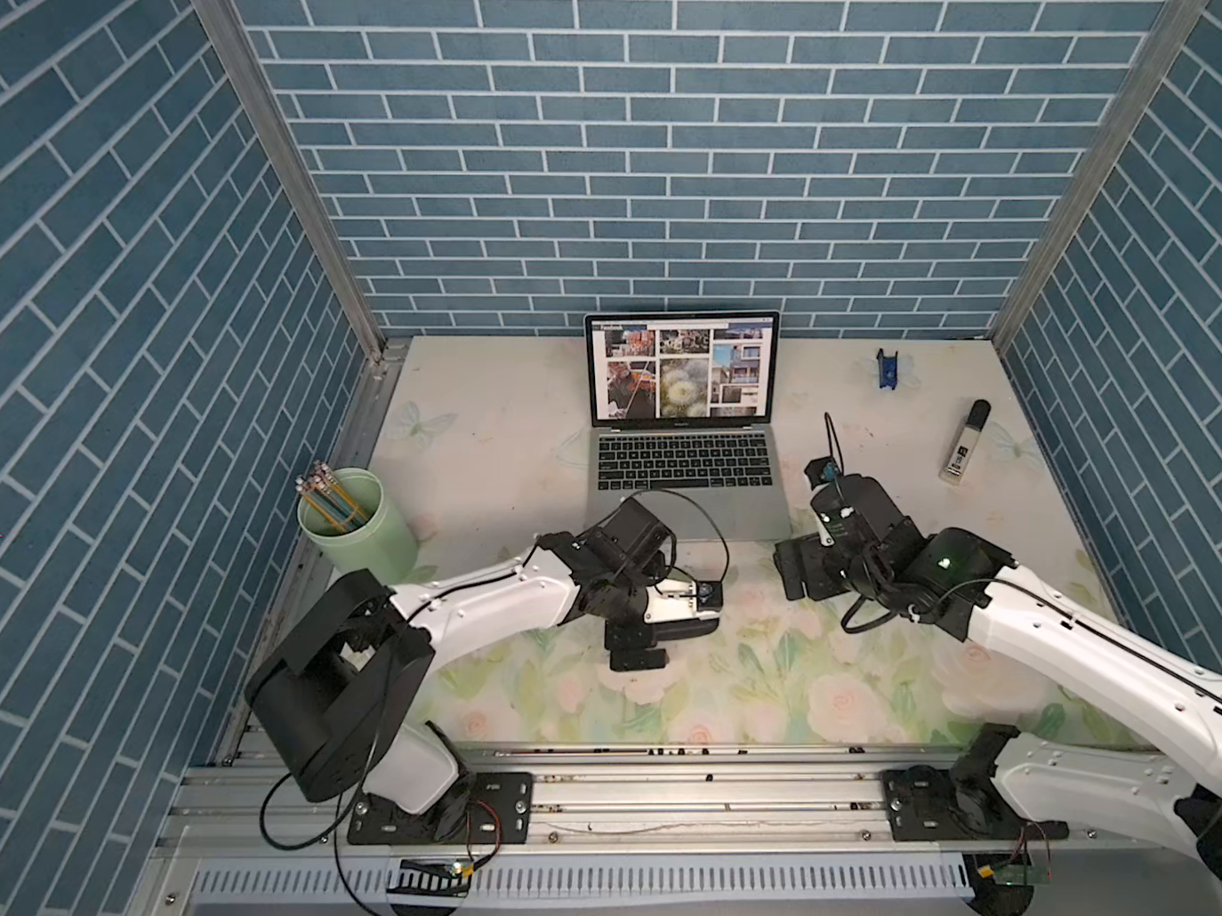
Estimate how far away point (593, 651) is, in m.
0.87
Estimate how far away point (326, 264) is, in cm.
110.1
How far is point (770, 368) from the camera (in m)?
1.05
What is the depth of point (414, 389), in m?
1.17
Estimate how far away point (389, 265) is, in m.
1.13
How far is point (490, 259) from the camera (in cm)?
112.4
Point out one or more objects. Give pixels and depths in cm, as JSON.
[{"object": "blue binder clip", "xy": [888, 361], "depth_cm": 118.1}]
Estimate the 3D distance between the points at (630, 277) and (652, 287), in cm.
4.4
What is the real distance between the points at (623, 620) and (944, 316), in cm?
86.3
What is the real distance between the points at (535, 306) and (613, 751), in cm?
74.7
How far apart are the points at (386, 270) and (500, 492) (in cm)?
45.8
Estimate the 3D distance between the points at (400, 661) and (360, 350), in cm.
93.5
